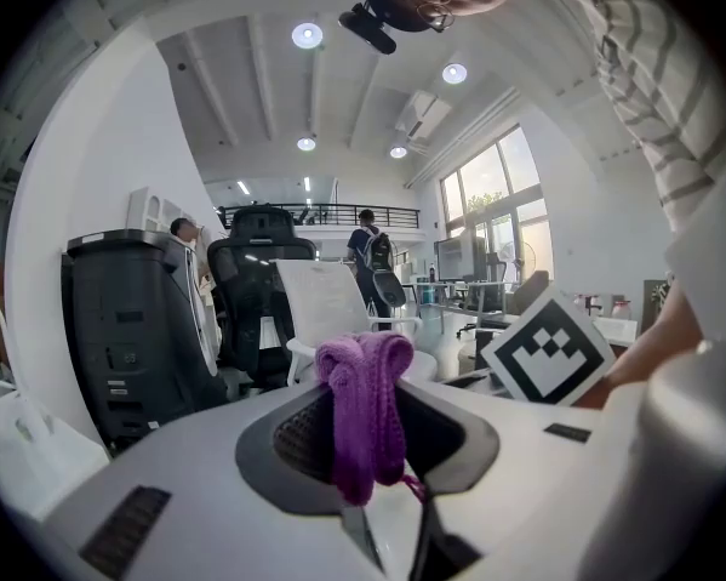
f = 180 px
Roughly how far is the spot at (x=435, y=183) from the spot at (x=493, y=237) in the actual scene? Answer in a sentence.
Between the spot at (x=435, y=183) and the spot at (x=493, y=237), the distance is 2.7 m.
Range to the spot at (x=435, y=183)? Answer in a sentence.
The spot at (x=435, y=183) sits 5.3 m from the camera.
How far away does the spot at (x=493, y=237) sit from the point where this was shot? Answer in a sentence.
In this image, the depth of the spot at (x=493, y=237) is roughly 4.0 m.
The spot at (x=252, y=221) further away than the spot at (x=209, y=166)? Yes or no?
no
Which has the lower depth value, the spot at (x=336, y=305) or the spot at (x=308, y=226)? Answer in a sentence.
Between the spot at (x=336, y=305) and the spot at (x=308, y=226), the one closer to the camera is the spot at (x=336, y=305).
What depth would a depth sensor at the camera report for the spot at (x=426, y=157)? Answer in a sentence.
Seen from the camera, the spot at (x=426, y=157) lies at a depth of 5.0 m.
